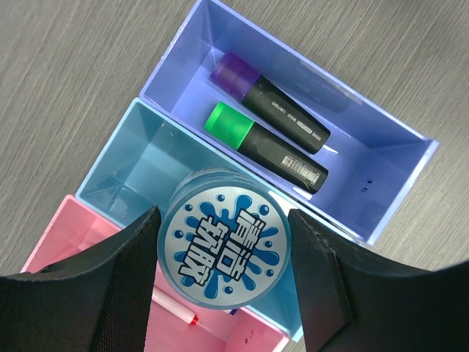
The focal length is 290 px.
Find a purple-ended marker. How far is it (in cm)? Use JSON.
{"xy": [231, 73], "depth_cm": 22.4}
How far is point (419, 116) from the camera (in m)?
0.242
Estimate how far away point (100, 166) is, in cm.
18.1
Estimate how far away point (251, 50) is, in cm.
19.9
